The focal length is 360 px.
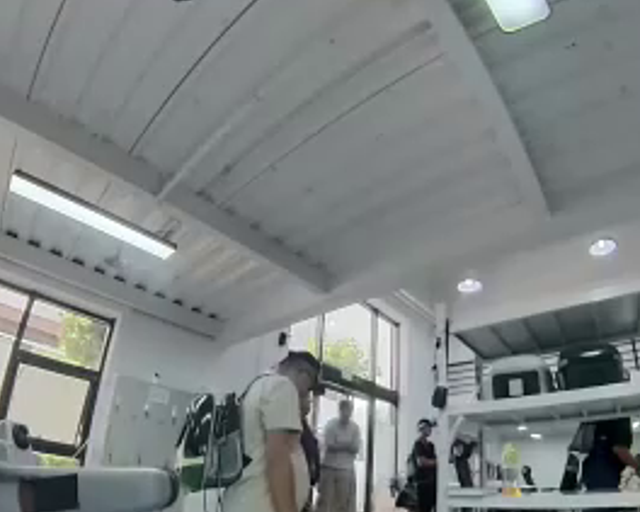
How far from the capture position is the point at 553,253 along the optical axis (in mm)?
3785

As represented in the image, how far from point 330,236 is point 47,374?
3660 millimetres

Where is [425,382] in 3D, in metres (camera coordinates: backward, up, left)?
(-6.412, -2.322, -1.990)

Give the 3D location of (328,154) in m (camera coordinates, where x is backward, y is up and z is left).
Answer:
(-2.532, 0.689, -0.053)

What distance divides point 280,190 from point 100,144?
1.35 meters

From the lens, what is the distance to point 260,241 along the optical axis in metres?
3.31

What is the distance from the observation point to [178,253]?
373.2 cm

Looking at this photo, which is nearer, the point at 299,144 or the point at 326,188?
the point at 299,144

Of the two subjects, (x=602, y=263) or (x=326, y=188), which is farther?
(x=602, y=263)

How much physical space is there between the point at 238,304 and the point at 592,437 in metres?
4.11

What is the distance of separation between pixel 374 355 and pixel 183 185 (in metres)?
4.79

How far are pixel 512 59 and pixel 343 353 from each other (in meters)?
5.34

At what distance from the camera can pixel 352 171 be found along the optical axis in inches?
103.64

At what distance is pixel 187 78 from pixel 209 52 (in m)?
0.23

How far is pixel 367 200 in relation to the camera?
112.92 inches

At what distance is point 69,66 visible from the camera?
2.04 meters

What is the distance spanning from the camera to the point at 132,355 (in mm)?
4271

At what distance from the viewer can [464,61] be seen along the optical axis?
166.0 centimetres

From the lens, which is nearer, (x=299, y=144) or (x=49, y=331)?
(x=299, y=144)

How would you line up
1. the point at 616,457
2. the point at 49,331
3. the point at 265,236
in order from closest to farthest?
1. the point at 616,457
2. the point at 265,236
3. the point at 49,331

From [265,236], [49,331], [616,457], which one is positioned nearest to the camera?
[616,457]

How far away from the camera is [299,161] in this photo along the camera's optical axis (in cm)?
261.0

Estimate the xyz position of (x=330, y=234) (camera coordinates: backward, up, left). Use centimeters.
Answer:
(-328.4, 19.4, -9.4)
